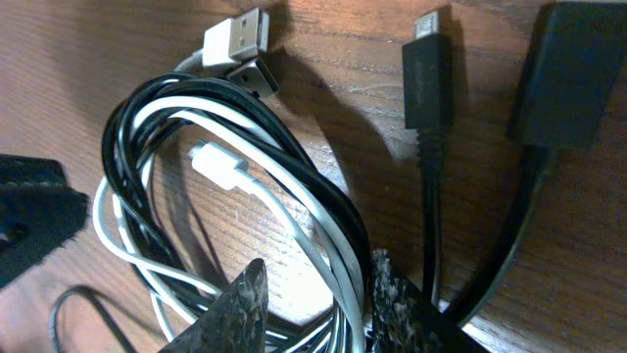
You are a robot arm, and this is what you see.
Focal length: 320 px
Ignoring left-right and up-down, how far ahead of the fingers along the approach axis is the black USB plug at (427, 81) in centimeters?
0.6
Give the two-axis move, ignoring depth, that centers the gripper on the black USB plug at (427, 81). Use centimeters.
right: 2.8, up: 6.0
